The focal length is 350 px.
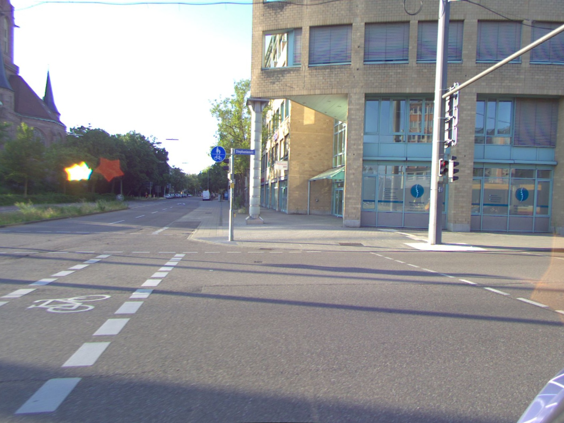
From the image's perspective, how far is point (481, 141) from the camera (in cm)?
2103

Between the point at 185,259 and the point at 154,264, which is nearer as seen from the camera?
the point at 154,264

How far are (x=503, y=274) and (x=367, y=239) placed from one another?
6345 mm

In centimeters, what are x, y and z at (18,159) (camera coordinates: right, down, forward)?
(-3299, -620, 4343)

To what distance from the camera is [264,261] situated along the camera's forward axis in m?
8.78

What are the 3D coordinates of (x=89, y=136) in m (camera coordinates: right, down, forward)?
(-33.64, -12.62, 60.60)

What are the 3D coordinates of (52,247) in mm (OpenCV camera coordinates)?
(-6394, 959, 9713)

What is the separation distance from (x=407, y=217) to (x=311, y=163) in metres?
12.5

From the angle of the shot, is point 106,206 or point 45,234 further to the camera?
point 106,206

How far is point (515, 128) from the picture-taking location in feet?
59.6

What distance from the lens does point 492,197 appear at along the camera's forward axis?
60.7ft

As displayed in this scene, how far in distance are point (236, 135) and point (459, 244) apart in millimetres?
20143

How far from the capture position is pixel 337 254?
417 inches

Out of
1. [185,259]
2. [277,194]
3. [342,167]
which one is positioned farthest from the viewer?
[277,194]

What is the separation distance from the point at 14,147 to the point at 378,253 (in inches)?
1985

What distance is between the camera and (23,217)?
16858 millimetres

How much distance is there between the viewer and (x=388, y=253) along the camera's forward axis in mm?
11025

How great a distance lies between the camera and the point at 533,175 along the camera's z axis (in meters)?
20.5

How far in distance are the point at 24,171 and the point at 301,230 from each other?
1767 inches

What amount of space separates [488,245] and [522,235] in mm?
4155

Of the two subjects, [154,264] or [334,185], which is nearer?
[154,264]

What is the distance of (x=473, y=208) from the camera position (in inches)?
731

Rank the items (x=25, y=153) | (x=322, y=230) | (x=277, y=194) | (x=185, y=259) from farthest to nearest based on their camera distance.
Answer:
(x=25, y=153), (x=277, y=194), (x=322, y=230), (x=185, y=259)
